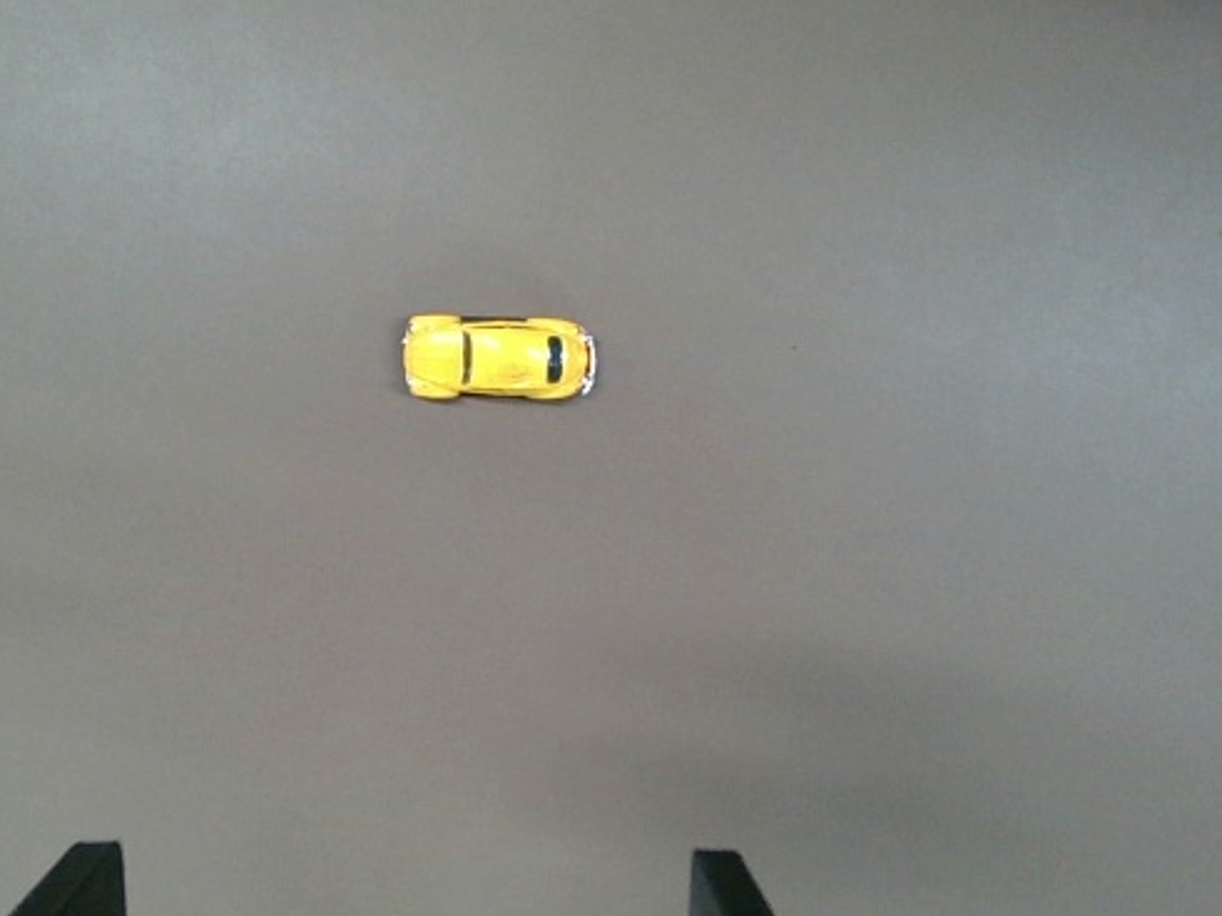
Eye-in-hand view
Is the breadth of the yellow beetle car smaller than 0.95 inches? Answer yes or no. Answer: No.
